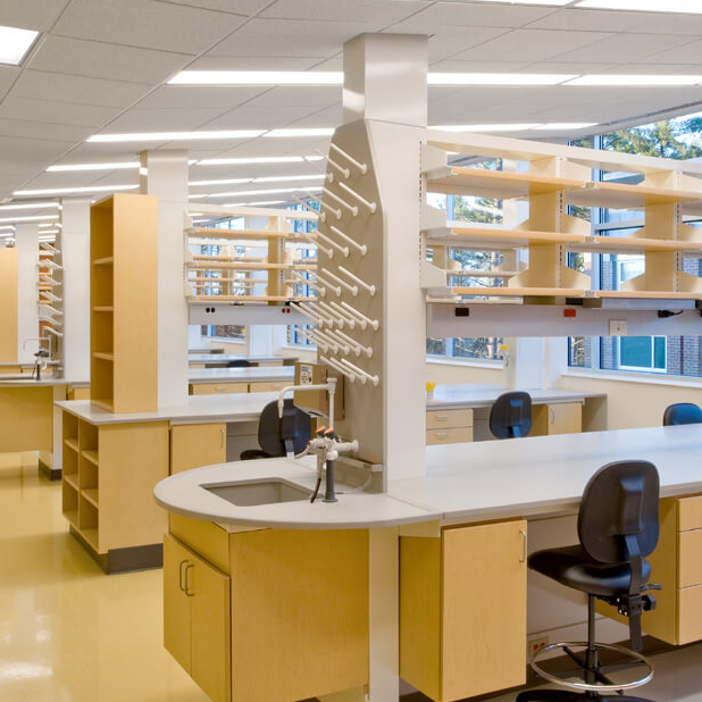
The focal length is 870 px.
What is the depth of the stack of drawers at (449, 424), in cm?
680.1
